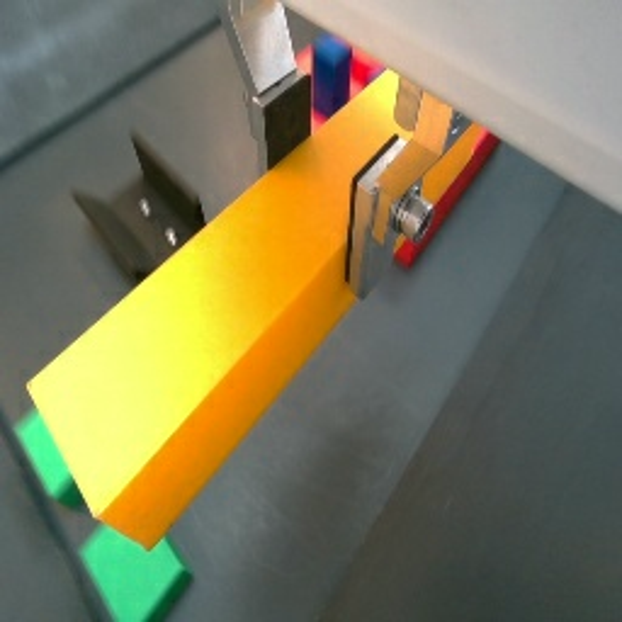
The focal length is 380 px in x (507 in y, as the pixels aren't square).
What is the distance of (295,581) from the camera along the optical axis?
11.00 inches

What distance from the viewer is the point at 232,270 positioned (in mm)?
134

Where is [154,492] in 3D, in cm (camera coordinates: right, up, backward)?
(-4.5, -4.0, -11.2)

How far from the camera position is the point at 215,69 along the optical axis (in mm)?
556

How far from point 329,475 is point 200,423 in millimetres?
216

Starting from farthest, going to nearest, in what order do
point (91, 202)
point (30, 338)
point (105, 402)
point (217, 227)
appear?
point (91, 202) → point (30, 338) → point (217, 227) → point (105, 402)

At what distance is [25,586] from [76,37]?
506mm

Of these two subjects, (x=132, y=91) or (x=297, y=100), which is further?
(x=132, y=91)

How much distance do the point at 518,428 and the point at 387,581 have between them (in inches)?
4.69

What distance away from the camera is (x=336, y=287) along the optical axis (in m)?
0.152

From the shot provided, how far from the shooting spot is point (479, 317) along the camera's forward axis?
0.372 metres

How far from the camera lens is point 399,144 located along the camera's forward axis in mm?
131

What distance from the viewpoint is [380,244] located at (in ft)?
0.441

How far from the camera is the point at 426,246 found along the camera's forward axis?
0.409m

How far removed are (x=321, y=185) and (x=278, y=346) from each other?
0.055m

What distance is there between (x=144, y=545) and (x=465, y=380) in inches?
11.11

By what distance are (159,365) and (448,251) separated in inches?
14.10

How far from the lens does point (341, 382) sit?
1.133 feet

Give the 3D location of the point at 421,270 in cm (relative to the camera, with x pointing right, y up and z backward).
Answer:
(12.3, 3.1, -39.6)

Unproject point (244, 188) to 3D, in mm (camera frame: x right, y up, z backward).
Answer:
(-71, 109, -451)

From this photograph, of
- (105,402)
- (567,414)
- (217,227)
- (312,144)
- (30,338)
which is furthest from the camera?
(30,338)

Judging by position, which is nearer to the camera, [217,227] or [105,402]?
[105,402]

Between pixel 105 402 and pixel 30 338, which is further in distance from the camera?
pixel 30 338
